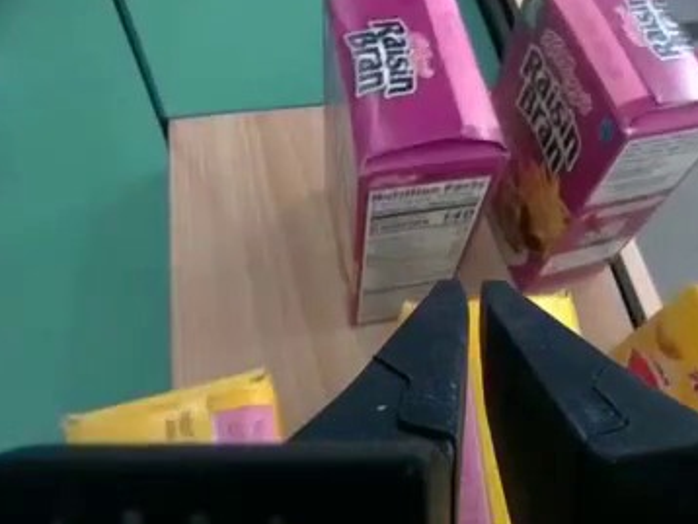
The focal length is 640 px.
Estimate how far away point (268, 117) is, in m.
0.320
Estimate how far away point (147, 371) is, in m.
0.292
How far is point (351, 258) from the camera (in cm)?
21.7
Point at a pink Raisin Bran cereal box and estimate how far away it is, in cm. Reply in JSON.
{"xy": [613, 104], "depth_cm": 18.8}
